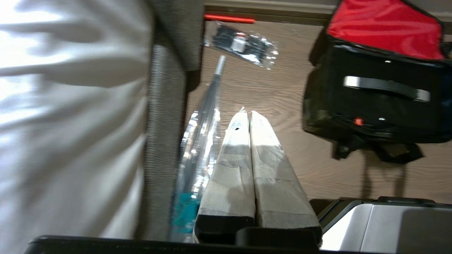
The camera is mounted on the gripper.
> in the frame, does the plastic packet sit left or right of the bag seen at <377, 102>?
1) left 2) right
1
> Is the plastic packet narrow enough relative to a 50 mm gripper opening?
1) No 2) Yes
1
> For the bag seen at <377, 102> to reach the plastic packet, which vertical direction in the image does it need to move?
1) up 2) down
1
